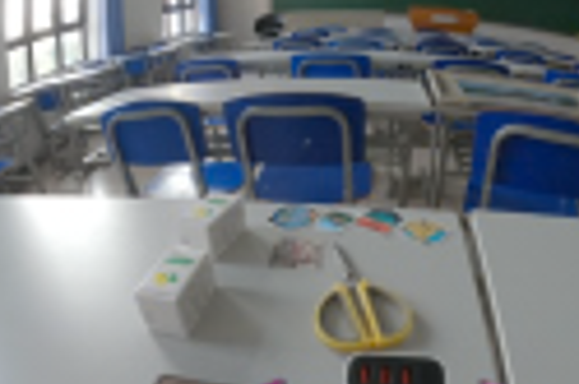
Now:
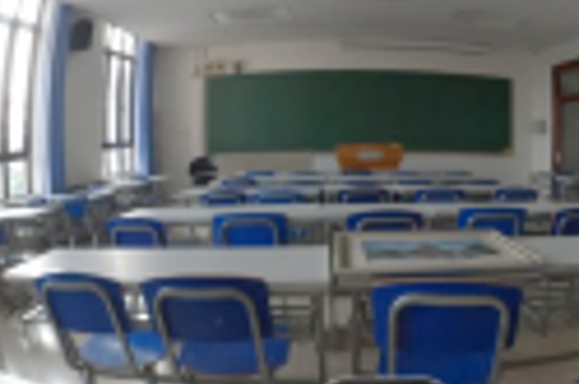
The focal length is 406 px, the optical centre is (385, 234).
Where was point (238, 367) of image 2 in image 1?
[321, 194]
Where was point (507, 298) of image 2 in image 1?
out of view
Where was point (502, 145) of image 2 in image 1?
[577, 29]
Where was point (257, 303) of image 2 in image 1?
[351, 122]
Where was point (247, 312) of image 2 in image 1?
[341, 131]
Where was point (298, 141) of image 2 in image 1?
[368, 1]
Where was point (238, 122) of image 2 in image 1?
out of view
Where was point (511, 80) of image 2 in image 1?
out of view
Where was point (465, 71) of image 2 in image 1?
out of view
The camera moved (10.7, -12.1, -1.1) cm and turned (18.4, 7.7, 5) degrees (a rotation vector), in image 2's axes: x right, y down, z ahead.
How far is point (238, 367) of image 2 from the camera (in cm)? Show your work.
In image 1: (321, 194)
Lens distortion: too large to triangulate
Depth ≈ 111.9 cm
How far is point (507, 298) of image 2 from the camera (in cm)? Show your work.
In image 1: out of view, so can't triangulate
Depth ≈ 97.5 cm
